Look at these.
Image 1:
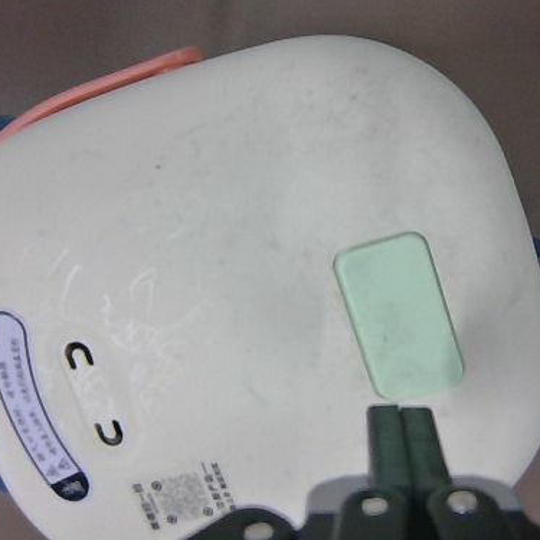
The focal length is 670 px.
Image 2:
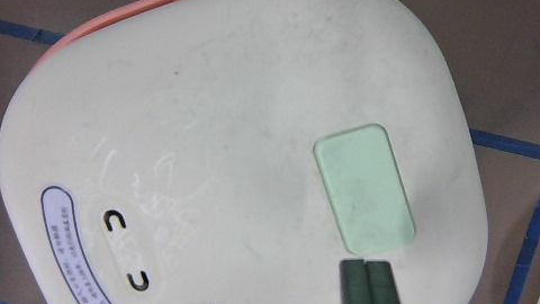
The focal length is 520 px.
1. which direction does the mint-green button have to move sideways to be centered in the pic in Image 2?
Left.
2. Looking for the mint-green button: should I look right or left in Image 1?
Right.
